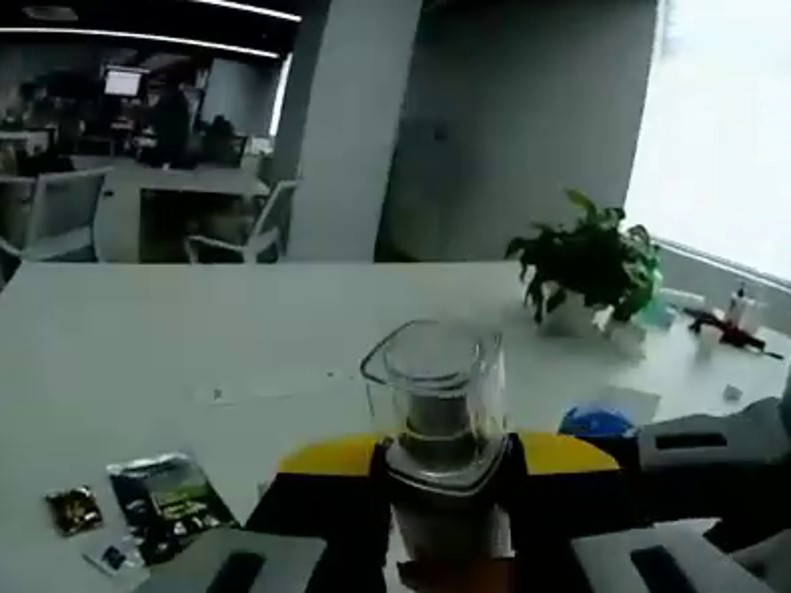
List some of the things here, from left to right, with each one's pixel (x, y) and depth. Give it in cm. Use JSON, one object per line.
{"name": "computer monitor", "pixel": [121, 81], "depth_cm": 358.9}
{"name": "white office chair", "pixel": [265, 235], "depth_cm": 195.9}
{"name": "blue round object", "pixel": [581, 419], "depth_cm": 56.8}
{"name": "green potted plant", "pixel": [585, 267], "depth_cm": 98.8}

